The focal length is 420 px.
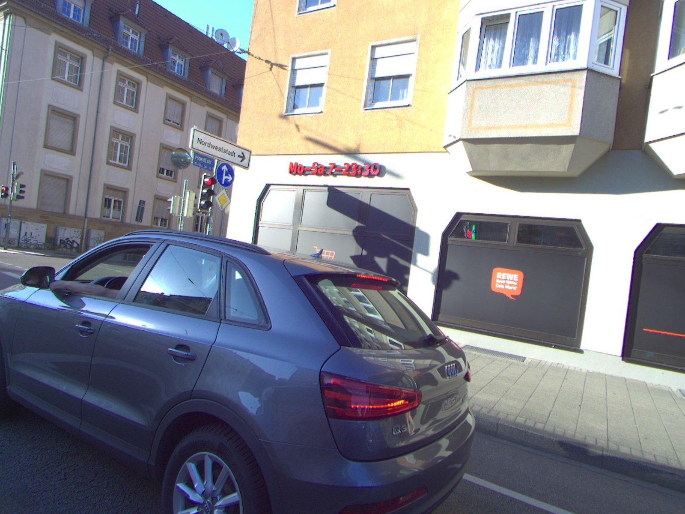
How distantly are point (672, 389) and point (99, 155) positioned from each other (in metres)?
28.3

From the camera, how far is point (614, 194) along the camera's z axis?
25.8 feet

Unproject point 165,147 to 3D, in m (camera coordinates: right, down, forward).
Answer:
(-11.96, -7.12, 28.93)

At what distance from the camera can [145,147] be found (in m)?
27.8

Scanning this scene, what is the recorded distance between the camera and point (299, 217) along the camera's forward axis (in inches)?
455

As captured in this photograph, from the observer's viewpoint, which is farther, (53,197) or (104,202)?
(104,202)

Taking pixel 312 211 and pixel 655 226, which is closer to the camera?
pixel 655 226

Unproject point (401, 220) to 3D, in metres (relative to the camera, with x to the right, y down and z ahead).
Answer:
(1.41, -0.83, 10.01)

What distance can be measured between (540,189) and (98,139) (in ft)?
83.5

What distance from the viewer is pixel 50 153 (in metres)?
23.4

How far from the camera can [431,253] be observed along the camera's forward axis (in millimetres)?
9548

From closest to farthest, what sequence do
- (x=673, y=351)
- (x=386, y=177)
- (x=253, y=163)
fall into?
(x=673, y=351) < (x=386, y=177) < (x=253, y=163)

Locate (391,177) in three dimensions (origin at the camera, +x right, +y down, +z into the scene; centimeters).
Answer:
(118, -184, 1022)

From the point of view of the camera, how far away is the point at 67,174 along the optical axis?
24.2 m

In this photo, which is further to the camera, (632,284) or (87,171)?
(87,171)

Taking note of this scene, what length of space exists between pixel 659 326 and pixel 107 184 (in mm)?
27780

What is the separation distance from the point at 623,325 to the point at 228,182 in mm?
9100

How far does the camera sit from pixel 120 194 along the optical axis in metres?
26.9

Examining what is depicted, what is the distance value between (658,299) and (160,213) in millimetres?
28651

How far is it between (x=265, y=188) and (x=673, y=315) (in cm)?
987

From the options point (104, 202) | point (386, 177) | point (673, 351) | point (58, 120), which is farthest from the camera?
point (104, 202)

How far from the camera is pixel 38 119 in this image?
895 inches

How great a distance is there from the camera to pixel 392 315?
8.64 feet
